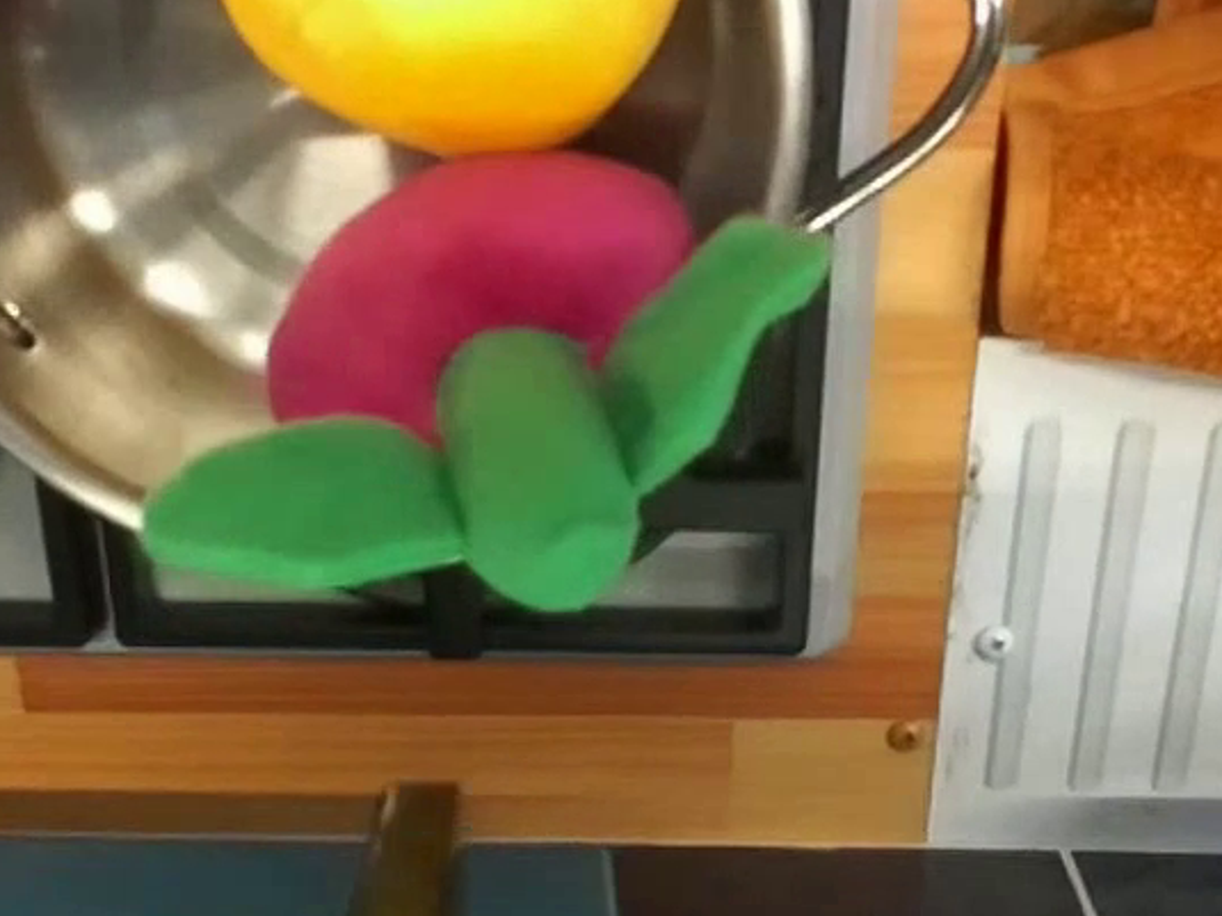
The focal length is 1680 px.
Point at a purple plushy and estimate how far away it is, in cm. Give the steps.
Position in the image: (528, 240)
Edge pixels: (269, 388), (668, 185)
Size in the image = √((668 − 269)² + (388 − 185)²) = 448 px
Physical size ≈ 6.0 cm
Distance = focal length × physical size ÷ size in the image = 1680 × 6.0 ÷ 448 = 22.5 cm
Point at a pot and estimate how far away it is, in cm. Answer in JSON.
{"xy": [92, 190], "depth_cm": 26.0}
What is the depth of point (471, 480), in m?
0.188
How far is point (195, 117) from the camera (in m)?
0.265
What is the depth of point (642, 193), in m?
0.223
